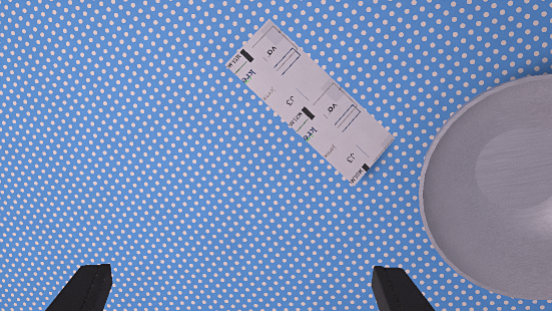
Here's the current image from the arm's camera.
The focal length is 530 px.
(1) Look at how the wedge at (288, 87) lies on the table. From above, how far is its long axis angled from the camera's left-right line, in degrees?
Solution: 43
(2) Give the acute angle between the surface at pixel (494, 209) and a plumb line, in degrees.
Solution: 79
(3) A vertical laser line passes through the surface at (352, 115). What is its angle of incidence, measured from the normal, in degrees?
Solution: 29
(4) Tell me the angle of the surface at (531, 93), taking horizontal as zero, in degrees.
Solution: 49
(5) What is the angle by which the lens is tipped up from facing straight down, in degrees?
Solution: 18
